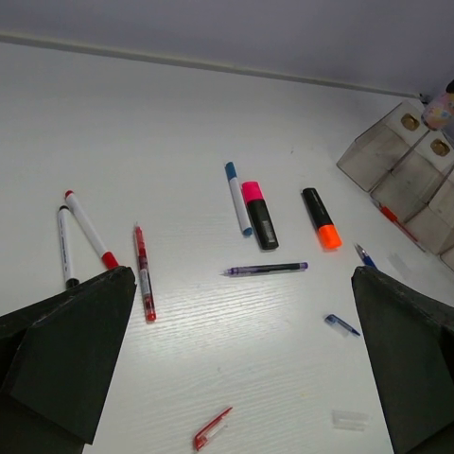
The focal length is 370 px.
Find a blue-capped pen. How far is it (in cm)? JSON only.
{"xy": [237, 198], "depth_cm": 52.1}
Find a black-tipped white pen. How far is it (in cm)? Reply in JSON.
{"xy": [63, 246], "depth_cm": 39.5}
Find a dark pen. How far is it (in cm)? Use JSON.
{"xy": [266, 270], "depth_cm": 47.6}
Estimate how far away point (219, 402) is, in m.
0.375
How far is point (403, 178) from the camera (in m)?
0.706
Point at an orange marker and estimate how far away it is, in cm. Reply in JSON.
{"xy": [321, 218], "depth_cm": 54.8}
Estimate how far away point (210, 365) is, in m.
0.391
